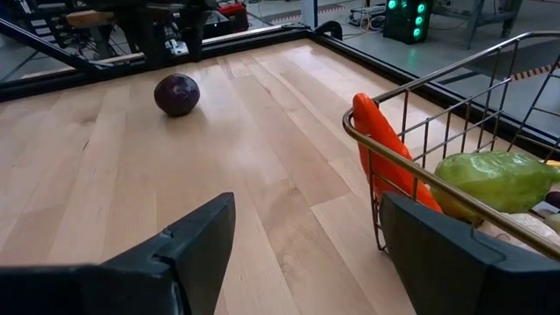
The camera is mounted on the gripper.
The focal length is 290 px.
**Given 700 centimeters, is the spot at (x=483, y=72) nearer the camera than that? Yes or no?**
Yes

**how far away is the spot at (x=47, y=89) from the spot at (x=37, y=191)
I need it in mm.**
Best guess: 399 millimeters.

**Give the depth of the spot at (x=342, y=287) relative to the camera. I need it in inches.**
8.0 inches from the camera.

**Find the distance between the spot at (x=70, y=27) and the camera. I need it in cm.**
Approximately 168.6 centimeters.

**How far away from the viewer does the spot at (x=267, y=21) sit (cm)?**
438.6 centimeters, roughly.

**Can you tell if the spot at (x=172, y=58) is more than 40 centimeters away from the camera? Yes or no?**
Yes

